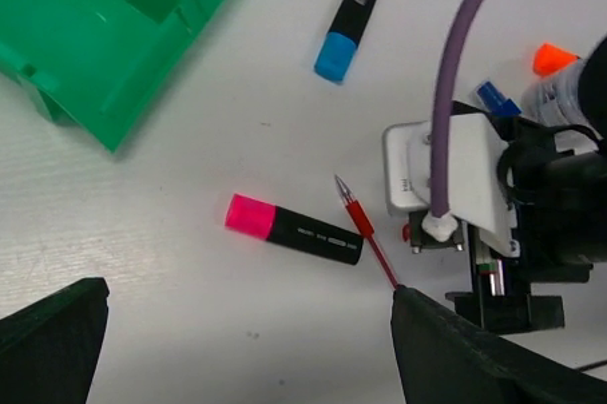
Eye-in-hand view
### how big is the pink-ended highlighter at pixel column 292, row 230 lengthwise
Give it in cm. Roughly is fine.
11 cm.

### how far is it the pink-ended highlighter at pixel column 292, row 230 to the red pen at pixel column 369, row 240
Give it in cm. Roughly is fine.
7 cm.

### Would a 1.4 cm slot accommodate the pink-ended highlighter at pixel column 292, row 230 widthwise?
Nope.

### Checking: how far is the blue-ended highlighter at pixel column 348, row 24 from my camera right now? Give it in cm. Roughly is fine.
42 cm.

